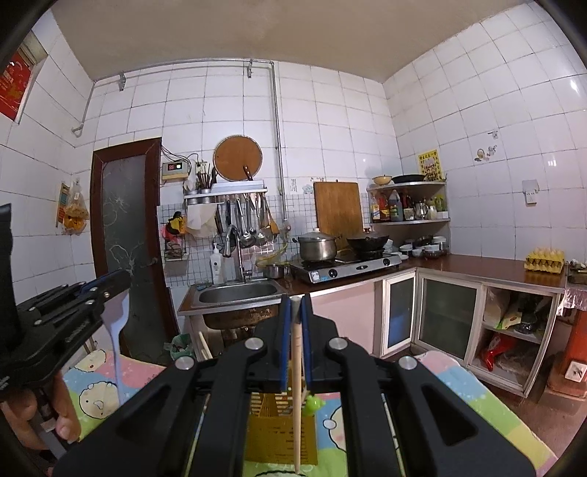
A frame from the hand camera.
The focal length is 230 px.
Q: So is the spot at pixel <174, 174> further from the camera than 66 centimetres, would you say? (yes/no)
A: yes
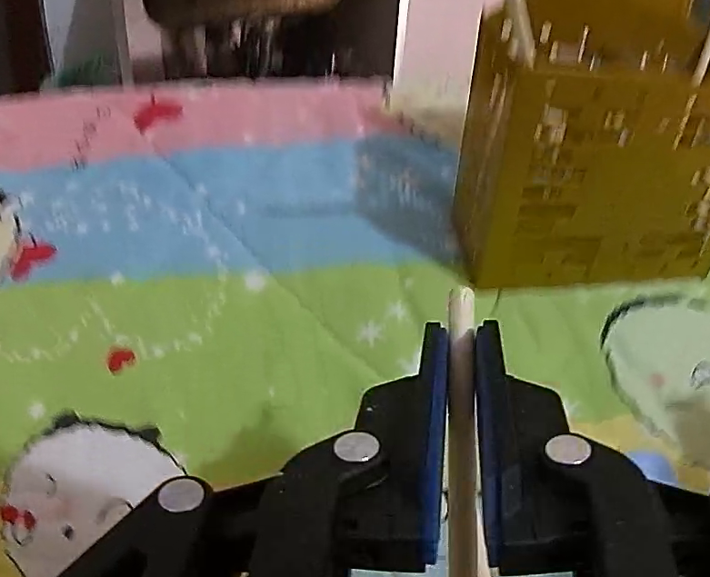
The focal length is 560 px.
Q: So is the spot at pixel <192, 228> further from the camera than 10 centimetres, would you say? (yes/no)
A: yes
